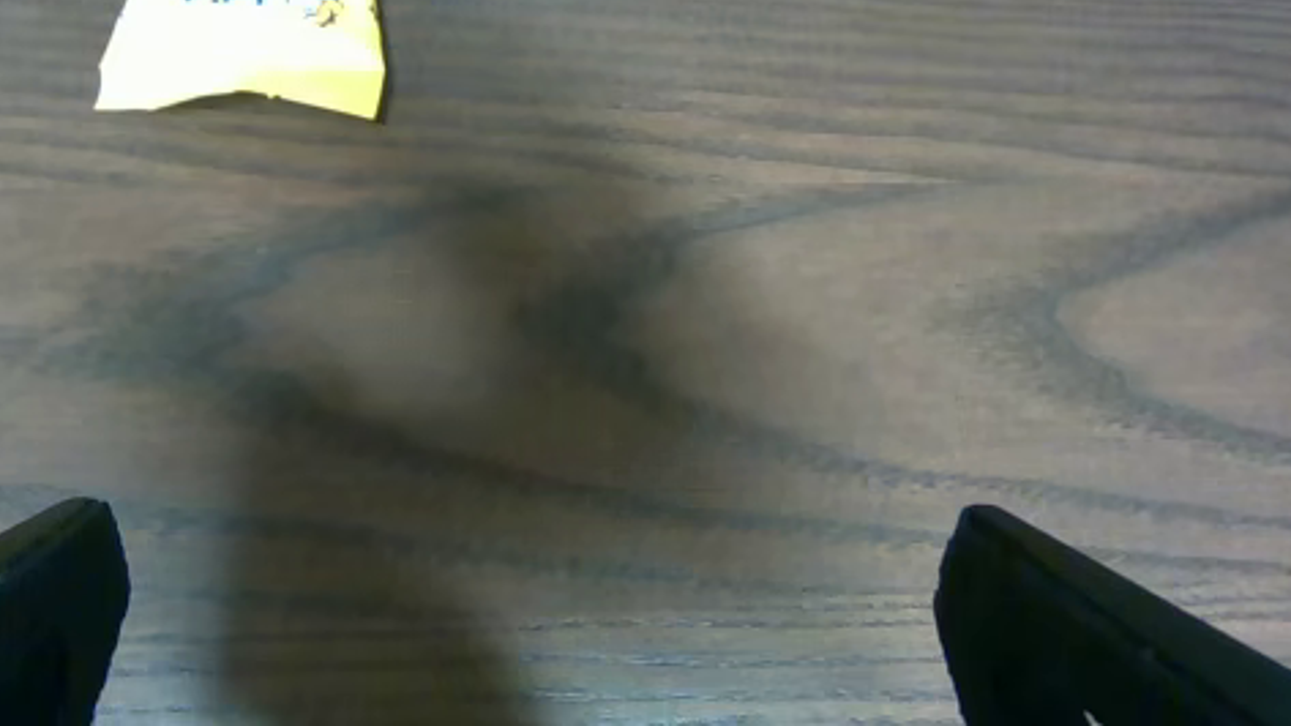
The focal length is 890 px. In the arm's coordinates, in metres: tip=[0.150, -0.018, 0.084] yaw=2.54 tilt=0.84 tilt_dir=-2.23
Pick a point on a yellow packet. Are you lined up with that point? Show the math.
Yellow packet: at (249, 17)
Spot straight below the gripper: (485, 569)
Offset right in the picture ≈ -0.059 m
Offset up in the picture ≈ 0.120 m
Picture right, in the arm's axes = (cos(yaw), sin(yaw)) = (cos(2.54), sin(2.54)) = (-0.824, 0.566)
Picture up, in the arm's axes = (-sin(yaw), cos(yaw)) = (-0.566, -0.824)
Move = offset right × picture right + offset up × picture up = -0.059 × (-0.824, 0.566) + 0.120 × (-0.566, -0.824) = (-0.019, -0.132) m
Target = tip + move = (0.150, -0.018) + (-0.019, -0.132) = (0.131, -0.150) m
Distance to move = √((-0.019)² + (-0.132)²) = 0.133 m
Lined up (within 0.02 m)? 0.133 ≥ 0.02, so no
